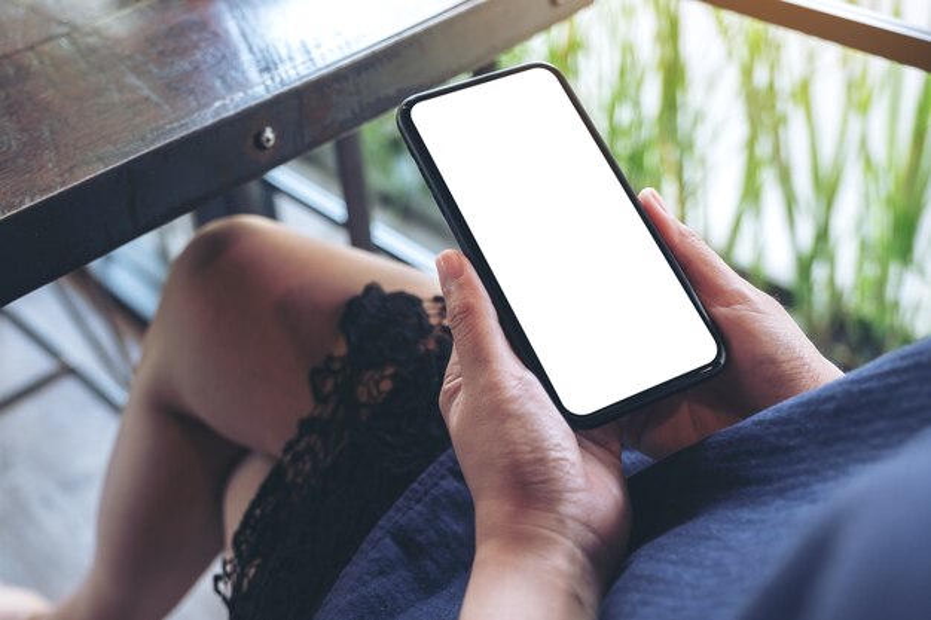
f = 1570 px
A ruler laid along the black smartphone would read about 150 millimeters.
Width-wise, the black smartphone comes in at 71 millimeters.
